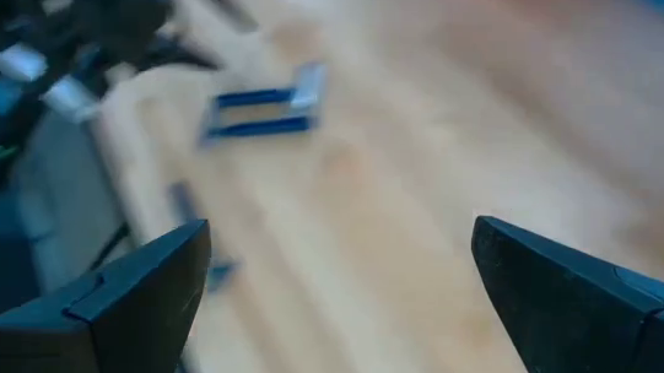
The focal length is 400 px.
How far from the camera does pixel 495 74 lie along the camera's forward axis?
0.236 metres

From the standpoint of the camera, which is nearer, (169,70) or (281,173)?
(281,173)

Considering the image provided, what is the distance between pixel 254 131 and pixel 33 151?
44.0 centimetres

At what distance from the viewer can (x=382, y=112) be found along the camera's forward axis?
0.271m

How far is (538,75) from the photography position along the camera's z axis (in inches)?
8.82

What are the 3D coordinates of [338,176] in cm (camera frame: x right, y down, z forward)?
(0.4, -0.8, 28.3)

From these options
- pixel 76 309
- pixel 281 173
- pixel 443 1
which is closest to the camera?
pixel 76 309

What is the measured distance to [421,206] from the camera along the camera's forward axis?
0.820 feet

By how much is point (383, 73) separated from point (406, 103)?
0.029 metres

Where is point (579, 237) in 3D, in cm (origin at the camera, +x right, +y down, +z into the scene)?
(12.4, 2.5, 20.6)

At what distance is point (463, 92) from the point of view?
24.4 cm

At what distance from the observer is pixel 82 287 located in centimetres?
6.6

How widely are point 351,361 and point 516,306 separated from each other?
0.191 m

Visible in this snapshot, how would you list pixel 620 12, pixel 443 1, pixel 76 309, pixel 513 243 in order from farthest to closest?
pixel 443 1 > pixel 620 12 > pixel 513 243 > pixel 76 309

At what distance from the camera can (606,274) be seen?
75 millimetres

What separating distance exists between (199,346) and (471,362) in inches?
8.58

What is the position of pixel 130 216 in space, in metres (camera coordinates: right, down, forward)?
(-0.209, 0.031, 0.407)

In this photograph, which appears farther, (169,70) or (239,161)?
(169,70)

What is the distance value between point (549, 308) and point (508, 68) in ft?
0.610

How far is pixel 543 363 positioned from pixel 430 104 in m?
0.192

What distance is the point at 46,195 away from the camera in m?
0.517

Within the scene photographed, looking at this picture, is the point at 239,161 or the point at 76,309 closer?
the point at 76,309

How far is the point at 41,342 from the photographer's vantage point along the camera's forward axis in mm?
48
